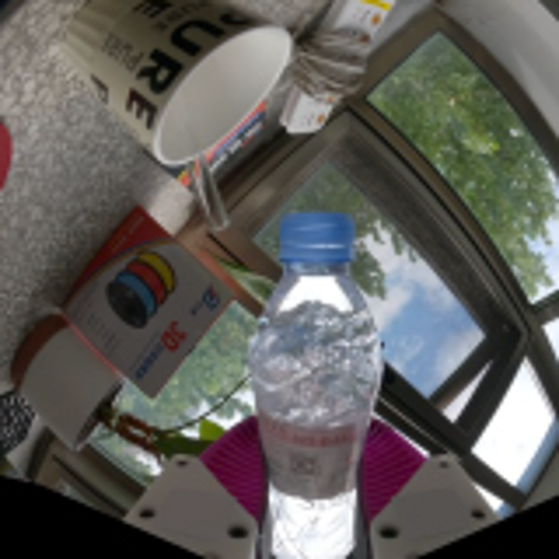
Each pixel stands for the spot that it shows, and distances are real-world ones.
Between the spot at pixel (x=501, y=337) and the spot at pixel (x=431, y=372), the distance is thirty-seven centimetres.
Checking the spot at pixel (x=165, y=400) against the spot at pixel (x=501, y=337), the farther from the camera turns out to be the spot at pixel (x=501, y=337).
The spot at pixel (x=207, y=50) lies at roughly nine centimetres from the camera.
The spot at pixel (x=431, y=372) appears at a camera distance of eighty-five centimetres.
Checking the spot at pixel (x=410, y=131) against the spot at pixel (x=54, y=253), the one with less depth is the spot at pixel (x=54, y=253).
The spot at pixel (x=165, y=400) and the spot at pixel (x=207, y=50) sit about eighty-one centimetres from each other.
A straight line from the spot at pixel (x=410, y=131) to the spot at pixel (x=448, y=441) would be one hundred two centimetres long.
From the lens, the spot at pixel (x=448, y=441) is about seventy-six centimetres away.
